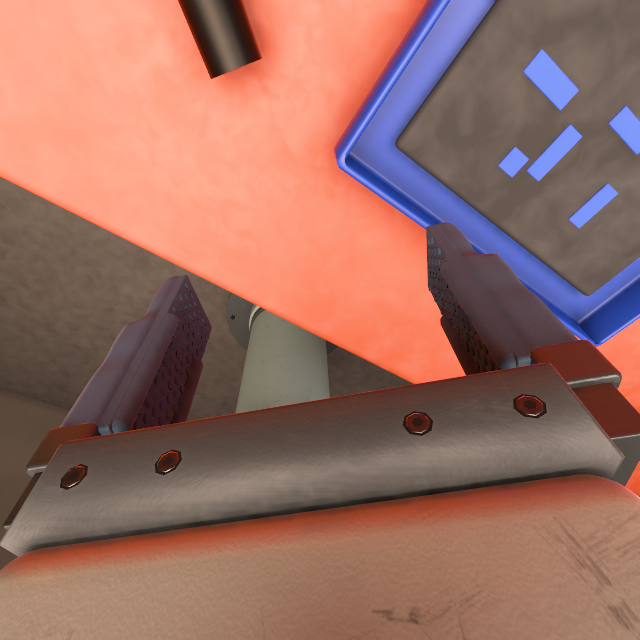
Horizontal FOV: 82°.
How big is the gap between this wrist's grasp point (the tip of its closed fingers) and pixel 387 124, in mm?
316

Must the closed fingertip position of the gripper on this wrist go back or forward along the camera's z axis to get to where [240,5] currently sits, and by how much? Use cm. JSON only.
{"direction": "forward", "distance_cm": 15.7}

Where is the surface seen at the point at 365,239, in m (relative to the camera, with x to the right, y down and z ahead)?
(0.059, -0.104, 0.476)

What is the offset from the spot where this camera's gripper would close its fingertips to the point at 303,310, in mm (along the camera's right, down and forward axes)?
(-20, 2, 386)

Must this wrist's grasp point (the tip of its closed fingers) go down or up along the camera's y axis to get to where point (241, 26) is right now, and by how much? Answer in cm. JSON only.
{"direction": "up", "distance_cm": 23.2}

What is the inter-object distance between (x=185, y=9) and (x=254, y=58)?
6.2 cm

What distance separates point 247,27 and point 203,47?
4.1 cm

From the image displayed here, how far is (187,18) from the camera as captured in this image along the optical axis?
310 millimetres

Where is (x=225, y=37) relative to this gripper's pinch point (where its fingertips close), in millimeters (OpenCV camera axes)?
(-75, -220, 156)

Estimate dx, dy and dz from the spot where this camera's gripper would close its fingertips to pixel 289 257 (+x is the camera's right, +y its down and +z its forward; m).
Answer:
(-0.036, -0.066, 0.335)

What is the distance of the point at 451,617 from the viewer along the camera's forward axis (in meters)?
0.040

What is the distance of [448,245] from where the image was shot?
0.125 metres

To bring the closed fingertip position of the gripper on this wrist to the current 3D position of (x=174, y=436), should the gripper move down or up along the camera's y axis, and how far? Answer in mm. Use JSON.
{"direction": "down", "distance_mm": 38}

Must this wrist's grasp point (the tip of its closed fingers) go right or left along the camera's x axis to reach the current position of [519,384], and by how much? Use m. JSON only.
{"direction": "right", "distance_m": 0.038}

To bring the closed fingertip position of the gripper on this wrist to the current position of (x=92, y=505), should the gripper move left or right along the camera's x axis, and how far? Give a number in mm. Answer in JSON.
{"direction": "left", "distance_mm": 33}

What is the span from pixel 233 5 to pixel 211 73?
0.053 m

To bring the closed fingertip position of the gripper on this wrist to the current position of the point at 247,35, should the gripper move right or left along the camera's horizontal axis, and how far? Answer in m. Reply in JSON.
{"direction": "left", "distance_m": 0.058}

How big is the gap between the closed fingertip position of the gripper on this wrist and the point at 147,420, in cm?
8.0

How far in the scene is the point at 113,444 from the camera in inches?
2.76

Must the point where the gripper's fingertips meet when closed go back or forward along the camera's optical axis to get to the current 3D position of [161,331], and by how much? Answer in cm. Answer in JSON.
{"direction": "back", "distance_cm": 3.4}
